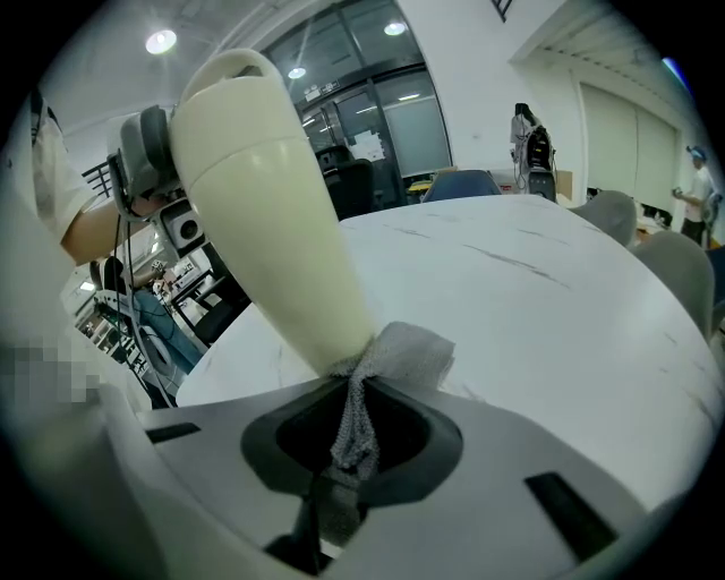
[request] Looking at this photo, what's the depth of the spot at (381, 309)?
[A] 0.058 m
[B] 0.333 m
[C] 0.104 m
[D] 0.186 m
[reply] [D] 0.186 m
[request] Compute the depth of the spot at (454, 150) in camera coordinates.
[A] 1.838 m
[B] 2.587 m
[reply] [A] 1.838 m
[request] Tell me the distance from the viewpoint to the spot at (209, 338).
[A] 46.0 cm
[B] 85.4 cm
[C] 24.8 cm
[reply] [B] 85.4 cm
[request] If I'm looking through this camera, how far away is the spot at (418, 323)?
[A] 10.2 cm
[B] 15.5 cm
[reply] [B] 15.5 cm
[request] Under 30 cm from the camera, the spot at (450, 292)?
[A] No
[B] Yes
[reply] [B] Yes
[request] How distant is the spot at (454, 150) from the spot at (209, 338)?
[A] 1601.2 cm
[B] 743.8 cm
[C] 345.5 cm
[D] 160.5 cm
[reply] [C] 345.5 cm
